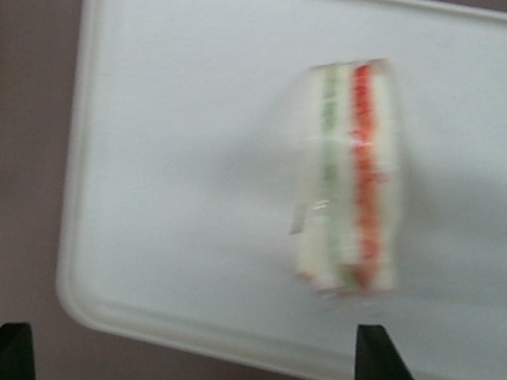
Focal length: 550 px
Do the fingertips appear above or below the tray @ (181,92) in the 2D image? below
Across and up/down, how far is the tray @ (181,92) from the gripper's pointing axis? left 2.6 cm; up 6.0 cm
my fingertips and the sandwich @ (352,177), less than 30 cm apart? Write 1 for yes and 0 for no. 1
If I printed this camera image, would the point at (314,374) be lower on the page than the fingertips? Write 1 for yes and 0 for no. 1
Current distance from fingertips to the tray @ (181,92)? 22.8 cm
